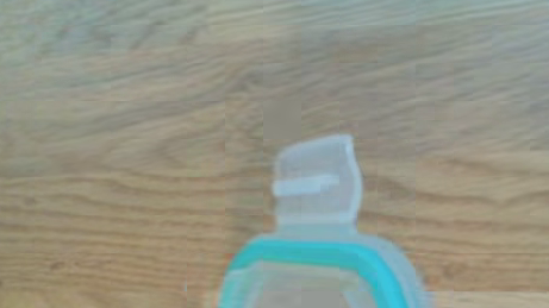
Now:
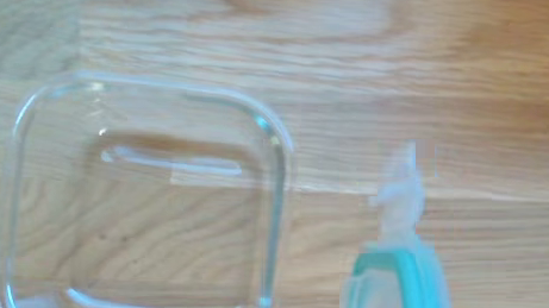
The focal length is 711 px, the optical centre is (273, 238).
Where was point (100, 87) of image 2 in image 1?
out of view
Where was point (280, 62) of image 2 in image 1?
out of view
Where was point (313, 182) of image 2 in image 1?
out of view
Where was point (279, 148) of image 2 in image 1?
out of view
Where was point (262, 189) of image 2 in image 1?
out of view
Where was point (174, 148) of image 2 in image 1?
out of view
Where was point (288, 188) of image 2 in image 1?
out of view
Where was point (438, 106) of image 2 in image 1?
out of view
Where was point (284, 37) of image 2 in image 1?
out of view
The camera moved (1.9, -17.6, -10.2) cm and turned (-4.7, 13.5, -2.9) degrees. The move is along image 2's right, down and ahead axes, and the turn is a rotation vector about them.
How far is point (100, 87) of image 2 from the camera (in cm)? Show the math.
In image 1: out of view, so can't triangulate
Depth by eye: about 37.5 cm
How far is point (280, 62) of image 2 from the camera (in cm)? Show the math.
In image 1: out of view, so can't triangulate
Depth by eye: about 37.1 cm
